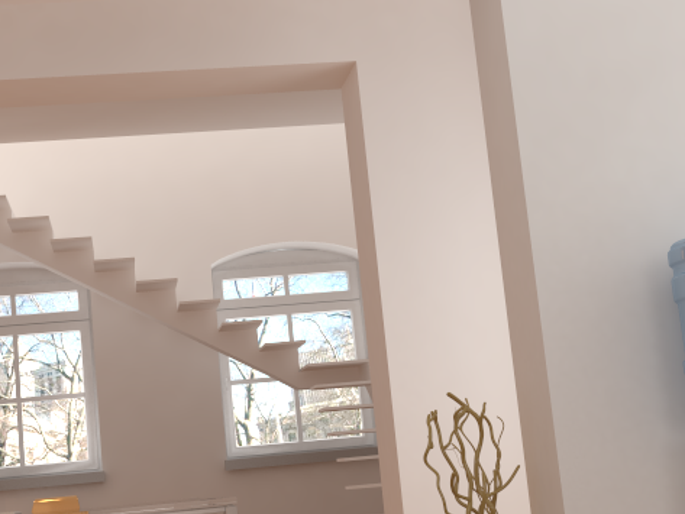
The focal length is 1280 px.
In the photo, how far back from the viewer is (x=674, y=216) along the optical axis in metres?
4.30

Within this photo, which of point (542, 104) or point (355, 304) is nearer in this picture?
point (542, 104)

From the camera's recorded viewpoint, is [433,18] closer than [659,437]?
No

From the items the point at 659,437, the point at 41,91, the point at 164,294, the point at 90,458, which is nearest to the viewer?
the point at 659,437

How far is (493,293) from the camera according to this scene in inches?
264

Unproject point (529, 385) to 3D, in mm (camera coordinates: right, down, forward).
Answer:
(621, 430, 4330)

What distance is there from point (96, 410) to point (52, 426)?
1811 millimetres

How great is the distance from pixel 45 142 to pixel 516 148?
6.88 m

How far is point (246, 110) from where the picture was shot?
899cm

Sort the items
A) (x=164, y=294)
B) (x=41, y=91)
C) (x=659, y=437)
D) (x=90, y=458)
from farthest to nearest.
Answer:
(x=90, y=458) > (x=164, y=294) > (x=41, y=91) > (x=659, y=437)

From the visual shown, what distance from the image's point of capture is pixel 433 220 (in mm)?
6731

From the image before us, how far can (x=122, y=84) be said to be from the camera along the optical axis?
22.3ft

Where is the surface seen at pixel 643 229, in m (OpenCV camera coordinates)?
(0.99, -0.09, 4.28)

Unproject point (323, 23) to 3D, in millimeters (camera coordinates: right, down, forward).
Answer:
(-102, -1237, 6818)

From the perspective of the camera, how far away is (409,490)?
647 cm

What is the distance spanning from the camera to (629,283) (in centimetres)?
424

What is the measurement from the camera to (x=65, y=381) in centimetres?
1219

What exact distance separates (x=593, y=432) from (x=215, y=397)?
646 cm

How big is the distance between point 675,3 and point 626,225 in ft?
2.63

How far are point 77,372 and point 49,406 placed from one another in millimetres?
408

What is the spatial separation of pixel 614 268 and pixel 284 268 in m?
6.82

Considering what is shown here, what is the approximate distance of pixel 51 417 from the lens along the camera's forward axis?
12115 millimetres

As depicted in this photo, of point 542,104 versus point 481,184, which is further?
point 481,184
